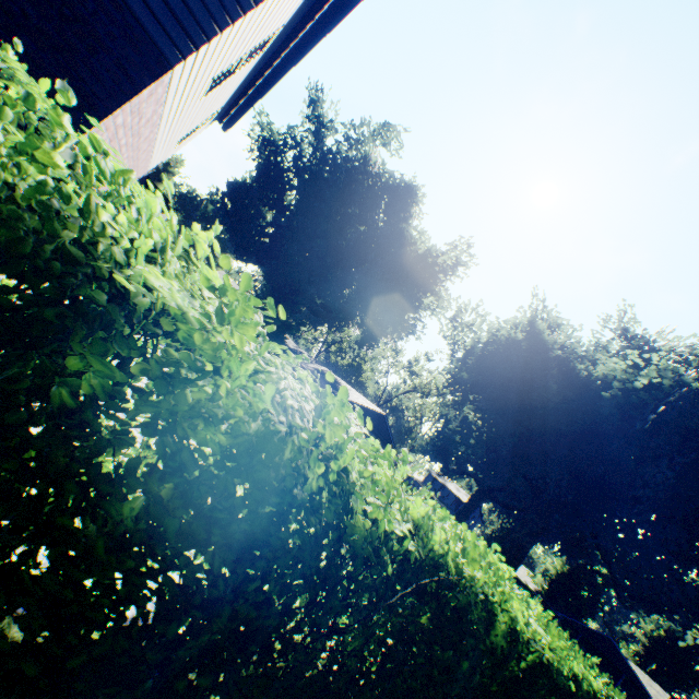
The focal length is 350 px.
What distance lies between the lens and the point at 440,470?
200ft

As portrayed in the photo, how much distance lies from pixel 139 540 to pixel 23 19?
438cm

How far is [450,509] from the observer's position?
69.1 meters

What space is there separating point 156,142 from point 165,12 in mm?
4191

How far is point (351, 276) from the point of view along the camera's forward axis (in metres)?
36.8

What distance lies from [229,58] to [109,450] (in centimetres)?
555

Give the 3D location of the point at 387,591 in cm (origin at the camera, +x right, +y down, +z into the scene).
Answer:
(23, 147, 212)

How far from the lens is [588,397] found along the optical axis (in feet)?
73.6

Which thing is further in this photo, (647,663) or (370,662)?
(647,663)

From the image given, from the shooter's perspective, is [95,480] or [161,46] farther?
[161,46]

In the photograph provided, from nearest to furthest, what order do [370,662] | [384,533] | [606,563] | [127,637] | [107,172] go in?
1. [107,172]
2. [127,637]
3. [384,533]
4. [370,662]
5. [606,563]

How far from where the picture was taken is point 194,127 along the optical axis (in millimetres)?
9336

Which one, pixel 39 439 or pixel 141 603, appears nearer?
pixel 39 439

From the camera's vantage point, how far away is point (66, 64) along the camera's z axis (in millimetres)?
3186

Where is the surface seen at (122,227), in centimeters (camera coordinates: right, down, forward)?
(-75, -40, 115)

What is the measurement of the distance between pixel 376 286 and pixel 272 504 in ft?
112

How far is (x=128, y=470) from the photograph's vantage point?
1.42 meters

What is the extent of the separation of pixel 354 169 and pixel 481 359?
76.2 feet

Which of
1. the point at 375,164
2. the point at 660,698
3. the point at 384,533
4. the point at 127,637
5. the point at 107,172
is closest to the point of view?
the point at 107,172

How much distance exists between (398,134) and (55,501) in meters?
42.9

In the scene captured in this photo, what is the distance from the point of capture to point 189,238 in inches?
66.9

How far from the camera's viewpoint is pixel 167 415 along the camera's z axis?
118cm

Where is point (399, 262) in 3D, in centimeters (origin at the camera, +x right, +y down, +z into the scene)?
(505, -882, 3550)
